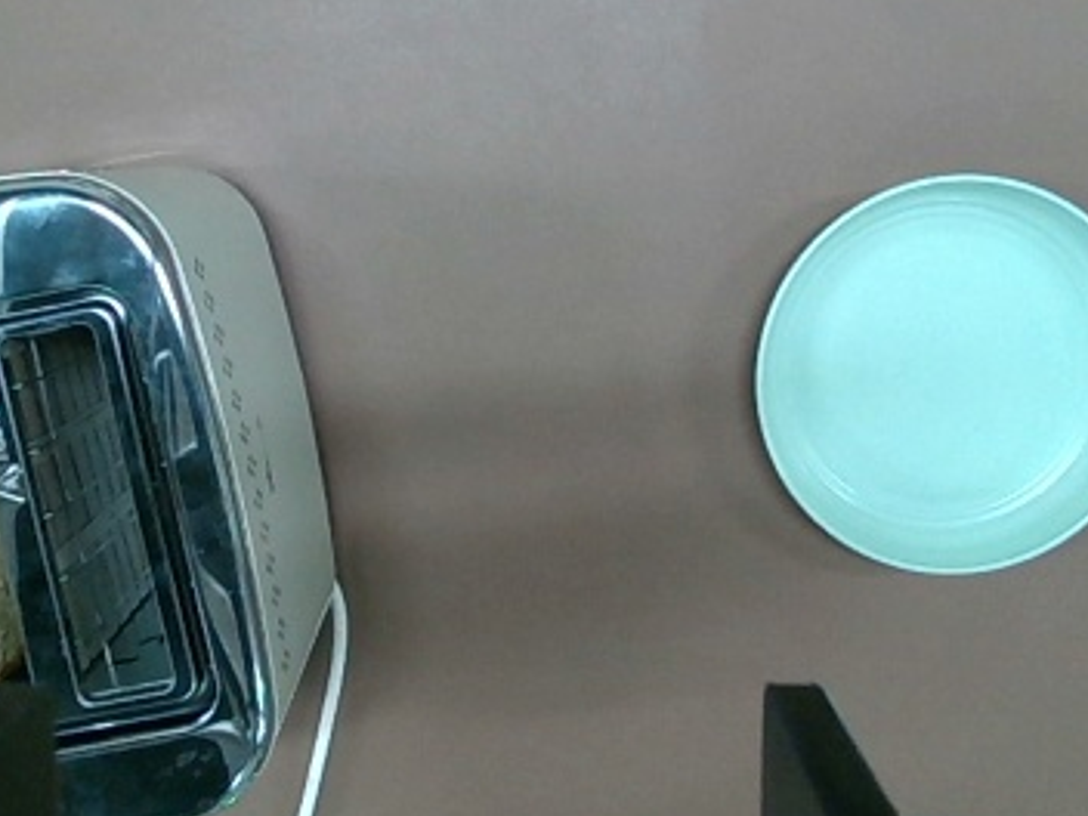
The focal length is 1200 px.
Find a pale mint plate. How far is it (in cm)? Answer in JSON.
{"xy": [956, 369], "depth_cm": 60.1}
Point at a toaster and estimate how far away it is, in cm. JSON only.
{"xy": [97, 307], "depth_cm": 42.4}
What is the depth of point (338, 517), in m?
0.62
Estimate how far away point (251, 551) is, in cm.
44.4
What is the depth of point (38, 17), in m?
0.59
